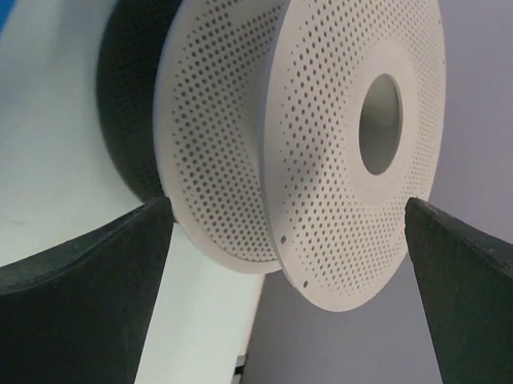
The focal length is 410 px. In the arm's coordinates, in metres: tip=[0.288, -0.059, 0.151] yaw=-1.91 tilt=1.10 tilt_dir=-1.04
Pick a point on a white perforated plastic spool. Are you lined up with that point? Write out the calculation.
White perforated plastic spool: at (219, 40)
Going straight down, the gripper lands at: (267, 201)
Error right in the picture ≈ 0.031 m (measured in the arm's xy plane; from this camera angle, the point appears left of the landing spot)
Error up in the picture ≈ 0.069 m
Picture right, in the arm's axes = (cos(yaw), sin(yaw)) = (cos(-1.91), sin(-1.91)) = (-0.333, -0.943)
Picture up, in the arm's axes = (-sin(yaw), cos(yaw)) = (0.943, -0.333)
Move = error right * picture right + error up * picture up = 0.031 * (-0.333, -0.943) + 0.069 * (0.943, -0.333) = (0.055, -0.052) m
New position = tip + move = (0.288, -0.059) + (0.055, -0.052) = (0.343, -0.111) m
Length of the move = sqrt(0.055^2 + (-0.052)^2) = 0.076 m
Lined up (within 0.02 m)? 0.076 >= 0.02, so no
